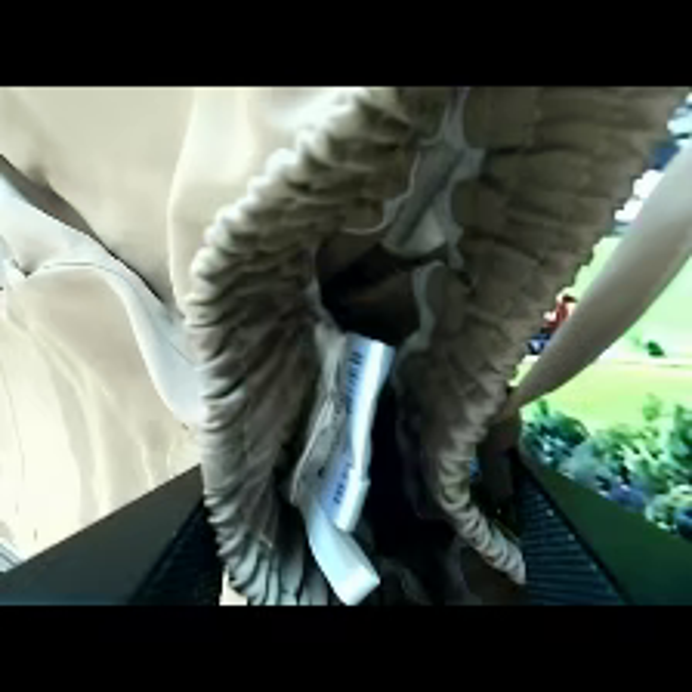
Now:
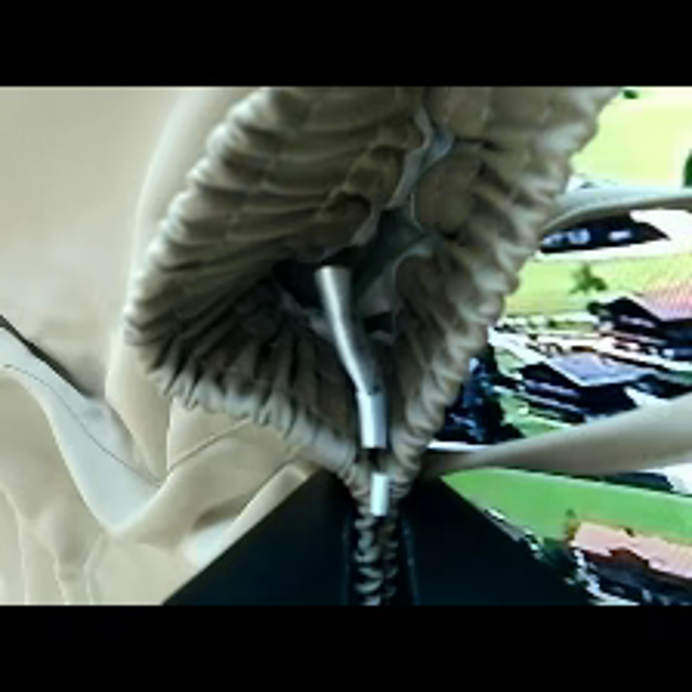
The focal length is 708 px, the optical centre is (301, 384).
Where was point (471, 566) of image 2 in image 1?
on the gripper
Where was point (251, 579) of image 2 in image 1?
on the gripper
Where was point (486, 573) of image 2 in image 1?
on the gripper
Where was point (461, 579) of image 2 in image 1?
on the gripper
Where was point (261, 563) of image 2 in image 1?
on the gripper
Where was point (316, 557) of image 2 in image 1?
on the gripper
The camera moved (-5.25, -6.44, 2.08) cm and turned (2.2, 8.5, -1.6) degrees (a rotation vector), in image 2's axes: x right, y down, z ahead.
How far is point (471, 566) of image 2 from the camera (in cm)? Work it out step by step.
Same point in image 1: it moves with the camera, so can't triangulate
Depth ≈ 10.6 cm
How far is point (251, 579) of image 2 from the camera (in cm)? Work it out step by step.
Same point in image 1: it moves with the camera, so can't triangulate
Depth ≈ 10.3 cm
